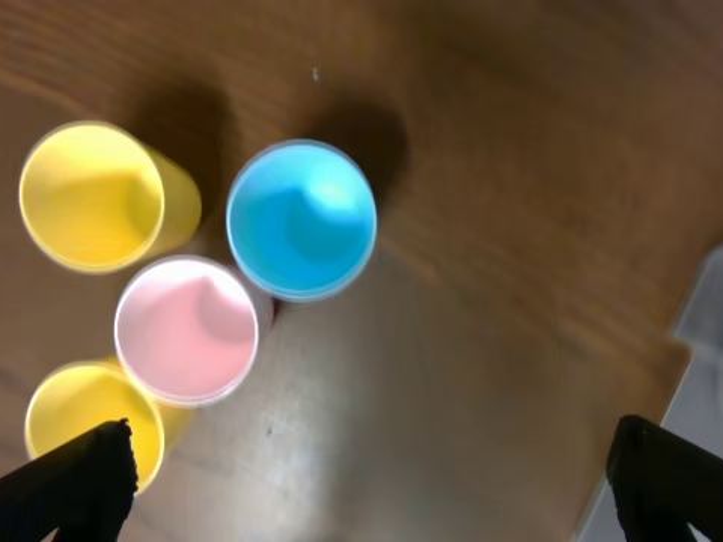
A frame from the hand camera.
<question>Say the depth of the surface at (387,273). Round it. Write numbers in words.</question>
<answer>Thirty-four centimetres.</answer>
<question>Need depth of the surface at (232,393) from the camera. Round it. Write numbers in words.</question>
<answer>Thirty-five centimetres.</answer>
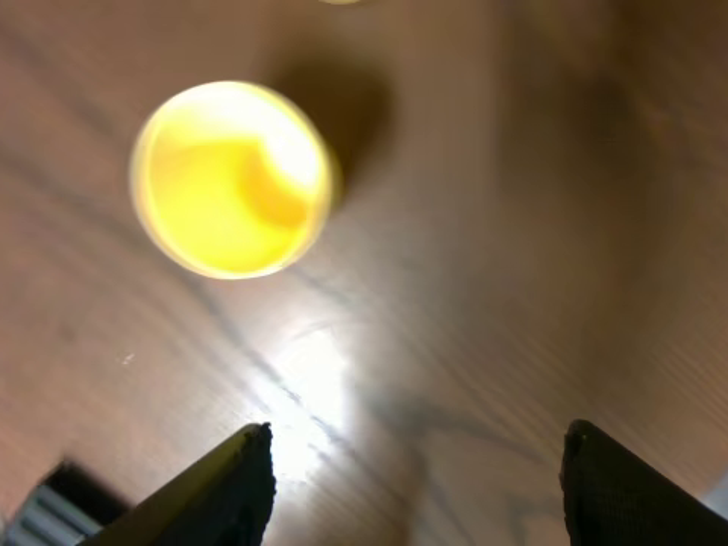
<question>Say the depth of the surface at (452,197). Round it. Write numbers in words.</question>
<answer>Twenty-eight centimetres.</answer>
<question>Need depth of the surface at (304,379) from the camera. Round it. Write numbers in words.</question>
<answer>Thirty centimetres.</answer>
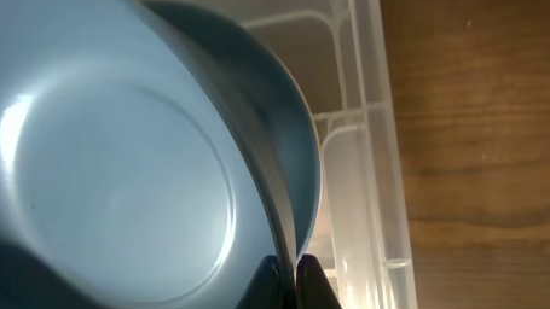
<question>Say the depth of the surface at (275,5). Round it. Write numbers in words.</question>
<answer>Twenty-six centimetres.</answer>
<question>Need depth of the surface at (187,210) from the camera. Round it. Write numbers in words.</question>
<answer>Fourteen centimetres.</answer>
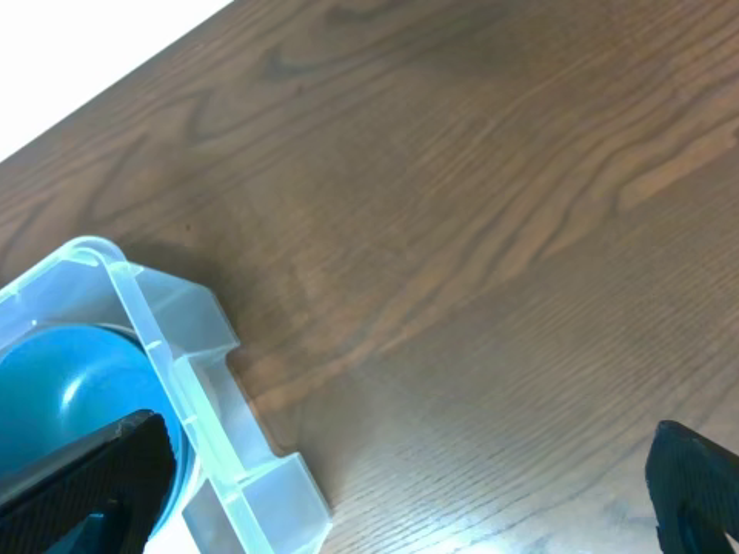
<question>Say the depth of the surface at (485,417). Round it. Write numbers in words.</question>
<answer>Thirty-nine centimetres.</answer>
<question>Need depth of the surface at (595,499) from the camera. Round it. Write numbers in words.</question>
<answer>Thirty-six centimetres.</answer>
